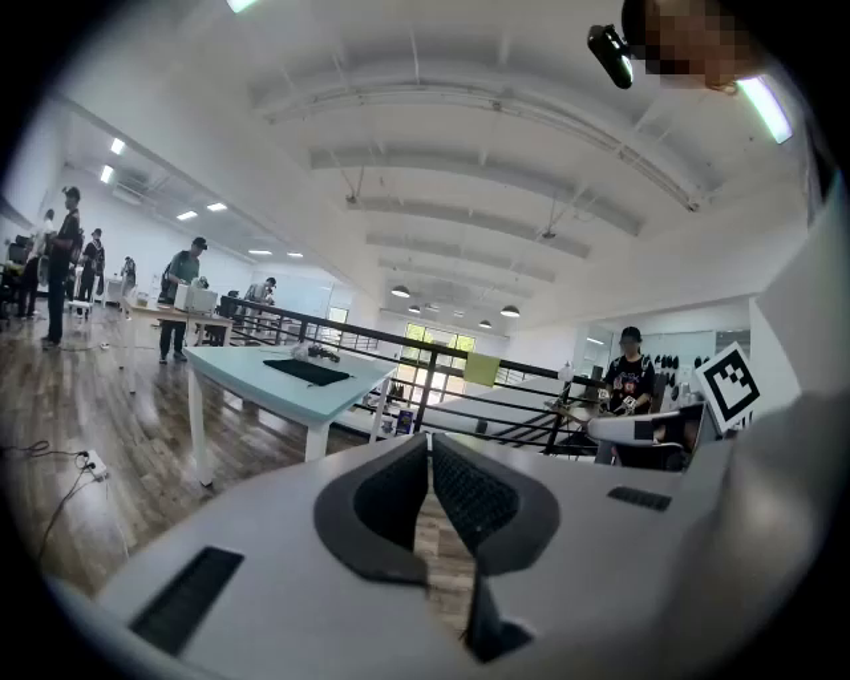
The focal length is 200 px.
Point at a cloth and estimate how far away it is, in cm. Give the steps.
Location: (482, 367)
Opposite edges: (465, 365), (496, 372)
Apparent size = √((496 − 465)² + (372 − 365)²) = 32 px
Physical size ≈ 29.2 cm
Distance = focal length × physical size / apparent size = 200 × 29.2 / 32 = 182.5 cm
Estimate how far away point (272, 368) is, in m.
0.745
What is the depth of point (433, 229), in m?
4.470
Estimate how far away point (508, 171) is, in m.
2.288
